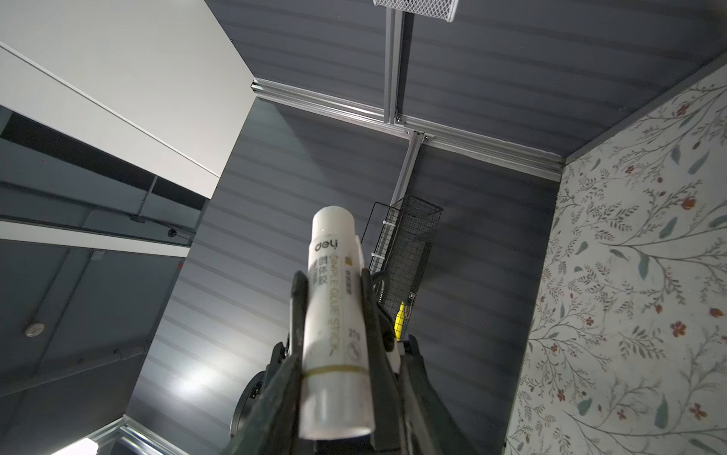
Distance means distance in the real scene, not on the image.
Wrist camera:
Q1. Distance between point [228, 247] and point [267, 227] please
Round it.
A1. 13 centimetres

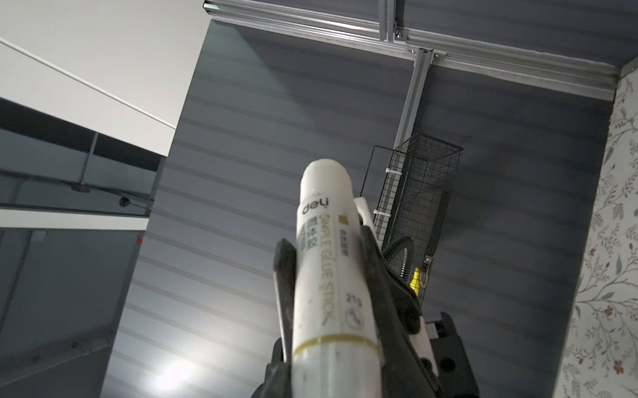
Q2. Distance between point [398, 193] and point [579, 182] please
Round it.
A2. 37 centimetres

